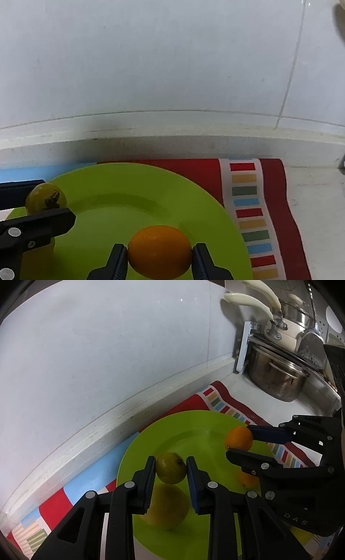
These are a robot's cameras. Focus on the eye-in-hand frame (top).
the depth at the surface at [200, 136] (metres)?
About 0.227 m.
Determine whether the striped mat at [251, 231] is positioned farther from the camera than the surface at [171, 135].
No.
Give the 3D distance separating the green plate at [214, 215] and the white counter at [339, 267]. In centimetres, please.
About 14.4 cm.
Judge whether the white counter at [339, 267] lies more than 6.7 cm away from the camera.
Yes.
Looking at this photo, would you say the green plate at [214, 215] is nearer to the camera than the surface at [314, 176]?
Yes.
